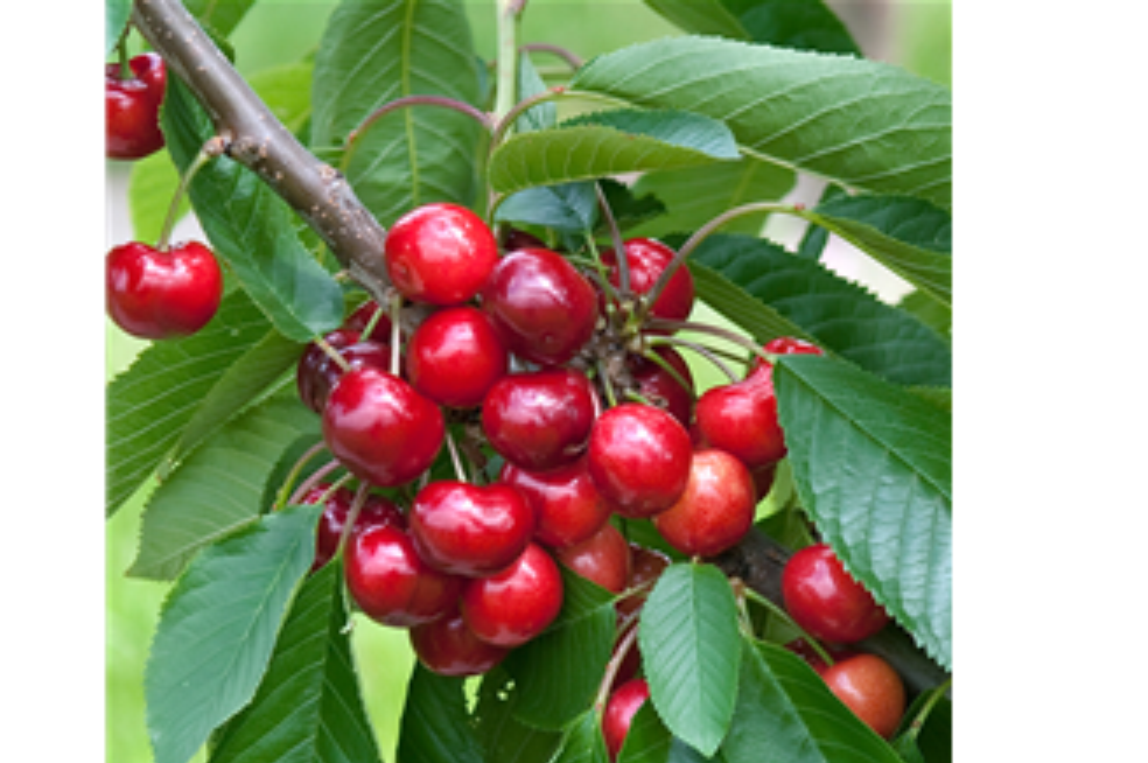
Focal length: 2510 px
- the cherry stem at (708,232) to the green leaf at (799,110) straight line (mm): 37
